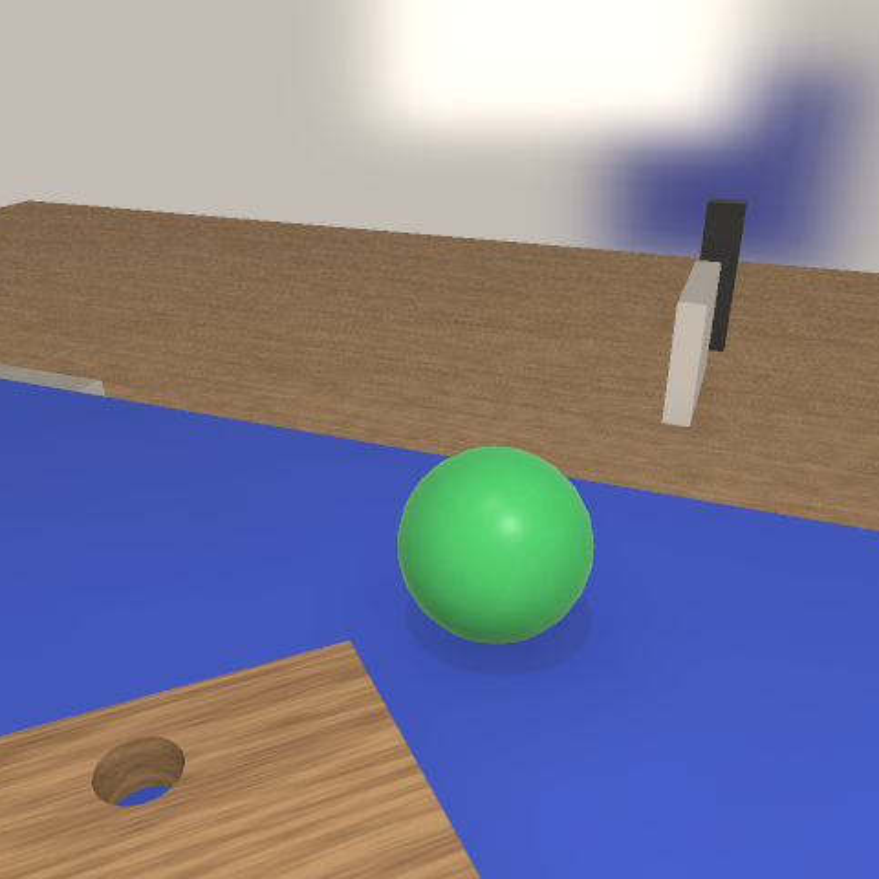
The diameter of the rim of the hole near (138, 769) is 2.0 cm.
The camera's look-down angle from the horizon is 26 degrees.
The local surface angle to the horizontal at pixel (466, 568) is 73 degrees.
